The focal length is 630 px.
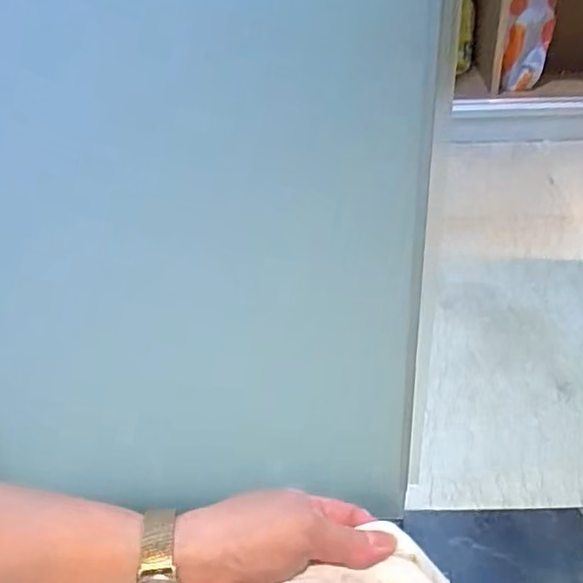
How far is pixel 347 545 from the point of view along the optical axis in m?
0.324

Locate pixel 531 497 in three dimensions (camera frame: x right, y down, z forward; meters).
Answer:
(0.352, 0.302, 0.884)

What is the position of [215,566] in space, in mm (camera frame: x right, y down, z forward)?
(-35, 128, 289)

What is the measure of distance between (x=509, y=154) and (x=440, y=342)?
781 mm

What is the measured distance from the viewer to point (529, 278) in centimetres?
128.1

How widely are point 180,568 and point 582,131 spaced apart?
1720 millimetres

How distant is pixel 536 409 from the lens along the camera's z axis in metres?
1.014

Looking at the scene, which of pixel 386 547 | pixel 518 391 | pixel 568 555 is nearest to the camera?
pixel 386 547

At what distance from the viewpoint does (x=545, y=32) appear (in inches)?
67.49

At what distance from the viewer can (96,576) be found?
285 millimetres

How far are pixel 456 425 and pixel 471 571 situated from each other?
0.248 m

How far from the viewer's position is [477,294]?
125.9 cm

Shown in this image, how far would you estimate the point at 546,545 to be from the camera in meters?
0.826

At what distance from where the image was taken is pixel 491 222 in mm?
1437

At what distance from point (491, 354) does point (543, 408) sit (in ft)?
0.480

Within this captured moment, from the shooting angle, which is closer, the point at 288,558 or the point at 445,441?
the point at 288,558

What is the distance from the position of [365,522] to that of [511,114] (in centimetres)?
155.9

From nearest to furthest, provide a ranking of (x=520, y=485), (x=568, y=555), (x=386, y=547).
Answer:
(x=386, y=547), (x=568, y=555), (x=520, y=485)

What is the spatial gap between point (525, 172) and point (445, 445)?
3.086 feet

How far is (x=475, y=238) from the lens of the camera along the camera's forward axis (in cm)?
139.6

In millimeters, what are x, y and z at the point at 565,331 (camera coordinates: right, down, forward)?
(519, 76, 1160)

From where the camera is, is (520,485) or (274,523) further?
(520,485)
